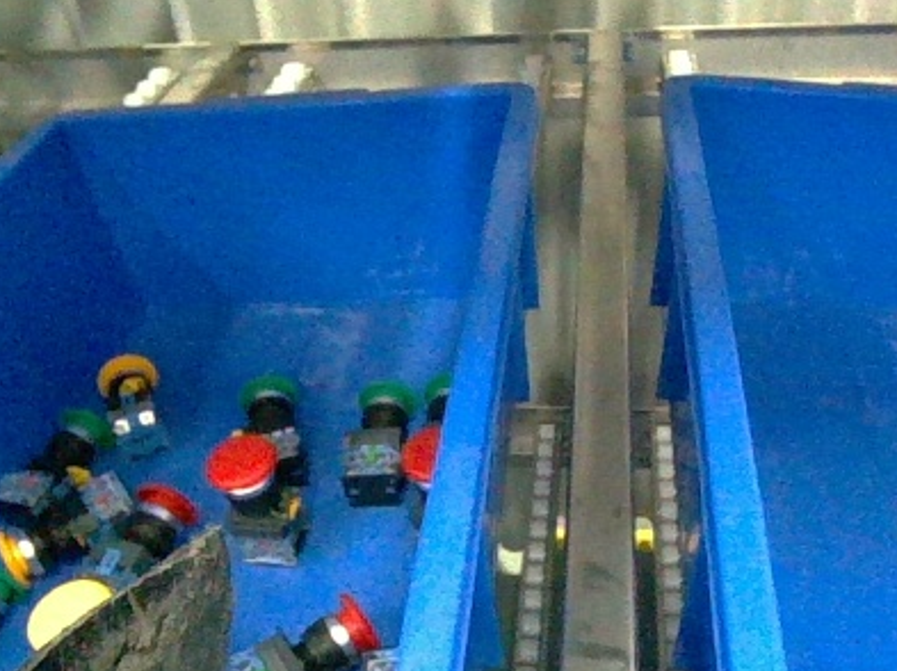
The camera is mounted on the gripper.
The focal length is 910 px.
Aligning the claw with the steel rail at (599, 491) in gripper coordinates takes 3.6 cm right and 25.2 cm down.
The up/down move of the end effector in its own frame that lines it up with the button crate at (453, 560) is 14.3 cm down.
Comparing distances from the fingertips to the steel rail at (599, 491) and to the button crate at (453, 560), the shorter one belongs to the button crate.
